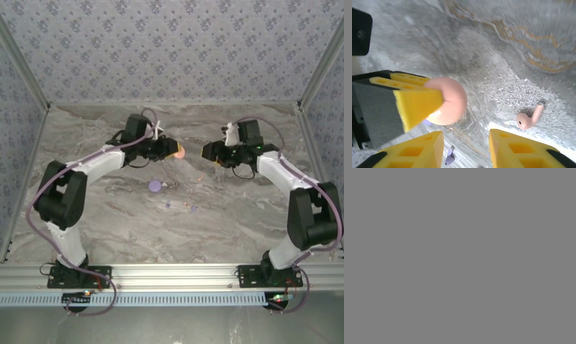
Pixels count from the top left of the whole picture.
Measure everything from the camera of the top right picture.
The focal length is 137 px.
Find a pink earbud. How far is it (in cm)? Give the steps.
Location: (530, 119)
Edge pixels: (517, 123), (541, 113)
Span in pixels = √((541 − 517)² + (123 − 113)²) = 26 px
Real span ≈ 2.6 cm
Distance from the camera = focal length × real span / span in pixels = 137 × 2.6 / 26 = 13.7 cm
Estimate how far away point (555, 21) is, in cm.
11.0
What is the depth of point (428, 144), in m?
0.07
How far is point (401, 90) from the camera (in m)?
0.10
